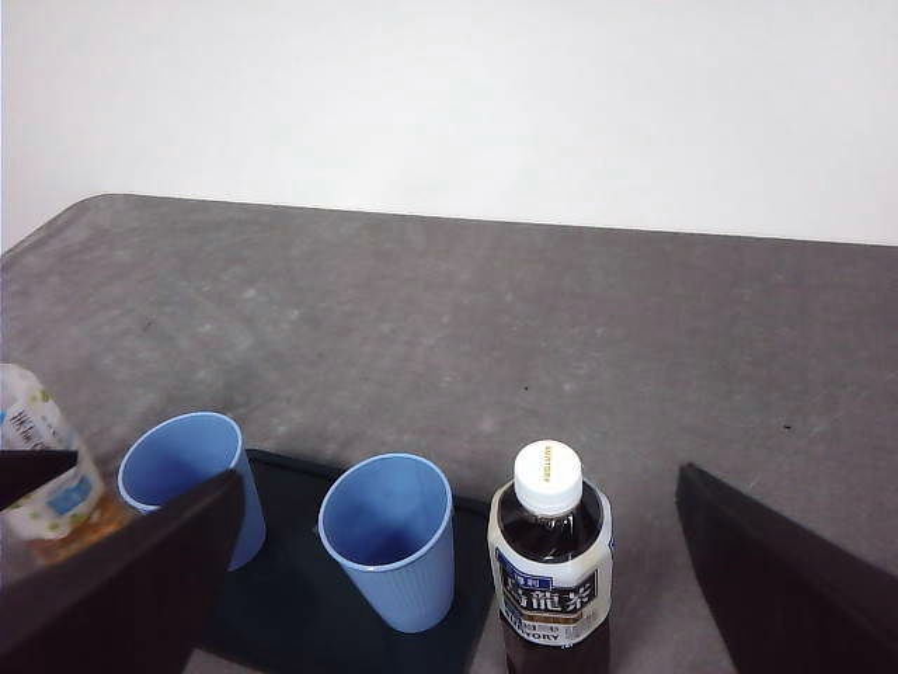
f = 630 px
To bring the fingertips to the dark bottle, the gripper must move 41 mm to the right, 136 mm down and 127 mm forward.
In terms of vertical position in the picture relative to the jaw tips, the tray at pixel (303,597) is further down.
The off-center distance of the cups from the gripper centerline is 209 mm to the left.
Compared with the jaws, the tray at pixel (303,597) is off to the left.
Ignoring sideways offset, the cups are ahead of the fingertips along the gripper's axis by 306 mm.
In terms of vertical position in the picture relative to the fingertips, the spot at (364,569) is further down.
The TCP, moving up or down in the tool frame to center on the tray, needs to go 276 mm down.
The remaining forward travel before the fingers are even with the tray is 260 mm.
